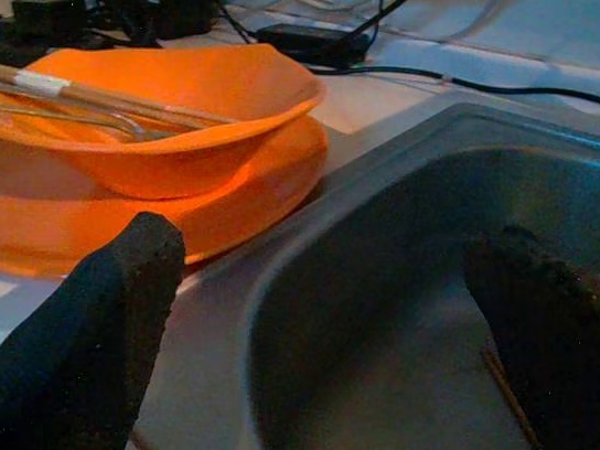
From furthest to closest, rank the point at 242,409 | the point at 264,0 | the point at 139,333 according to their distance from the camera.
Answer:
the point at 264,0
the point at 242,409
the point at 139,333

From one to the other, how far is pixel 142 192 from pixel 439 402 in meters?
0.281

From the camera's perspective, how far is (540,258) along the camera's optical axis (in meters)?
0.080

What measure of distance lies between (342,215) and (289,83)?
93 mm

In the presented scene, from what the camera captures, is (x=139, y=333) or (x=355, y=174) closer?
(x=139, y=333)

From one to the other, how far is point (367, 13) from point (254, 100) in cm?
27.4

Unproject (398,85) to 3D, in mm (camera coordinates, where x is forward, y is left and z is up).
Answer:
(467, -105, 149)

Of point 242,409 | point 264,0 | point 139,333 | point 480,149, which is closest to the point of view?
point 139,333

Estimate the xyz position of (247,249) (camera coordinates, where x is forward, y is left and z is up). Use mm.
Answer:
(227, 27, -13)

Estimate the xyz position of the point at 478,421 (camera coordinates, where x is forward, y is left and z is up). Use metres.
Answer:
(0.348, -0.138, -0.152)

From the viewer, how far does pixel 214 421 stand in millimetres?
150

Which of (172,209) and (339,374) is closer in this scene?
(172,209)

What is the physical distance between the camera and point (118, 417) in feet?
0.234

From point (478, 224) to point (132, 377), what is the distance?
1.146 ft

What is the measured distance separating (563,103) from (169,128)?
35.9 cm

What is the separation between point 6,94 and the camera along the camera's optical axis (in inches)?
9.54

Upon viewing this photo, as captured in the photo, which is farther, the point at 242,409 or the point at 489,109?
the point at 489,109

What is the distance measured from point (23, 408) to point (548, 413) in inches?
3.13

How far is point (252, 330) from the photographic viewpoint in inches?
7.58

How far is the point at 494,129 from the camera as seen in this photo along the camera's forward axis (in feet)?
1.233

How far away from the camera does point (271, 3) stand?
0.592 meters

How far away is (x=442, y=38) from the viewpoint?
47.3cm

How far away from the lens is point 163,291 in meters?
0.087
